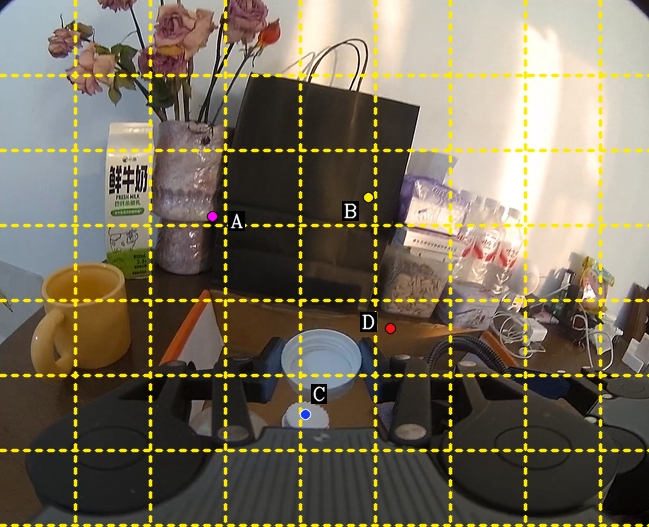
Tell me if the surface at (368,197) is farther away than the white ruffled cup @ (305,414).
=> Yes.
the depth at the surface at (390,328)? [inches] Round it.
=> 13 in.
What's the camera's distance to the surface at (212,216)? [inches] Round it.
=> 17 in.
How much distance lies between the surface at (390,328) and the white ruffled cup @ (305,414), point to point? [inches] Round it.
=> 5 in.
